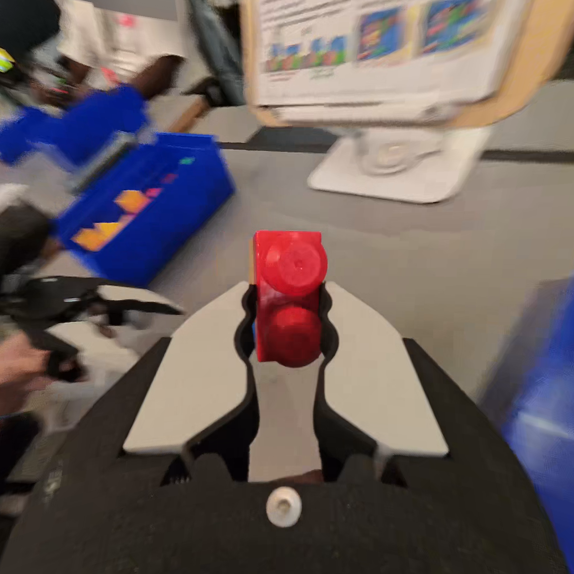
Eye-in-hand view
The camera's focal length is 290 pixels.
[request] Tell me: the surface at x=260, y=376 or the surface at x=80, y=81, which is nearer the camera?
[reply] the surface at x=260, y=376
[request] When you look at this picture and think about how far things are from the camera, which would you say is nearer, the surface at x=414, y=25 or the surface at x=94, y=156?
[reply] the surface at x=414, y=25
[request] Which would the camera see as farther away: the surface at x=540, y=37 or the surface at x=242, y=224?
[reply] the surface at x=242, y=224
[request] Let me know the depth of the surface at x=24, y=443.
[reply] 420 mm
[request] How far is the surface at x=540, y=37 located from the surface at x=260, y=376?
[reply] 381 mm
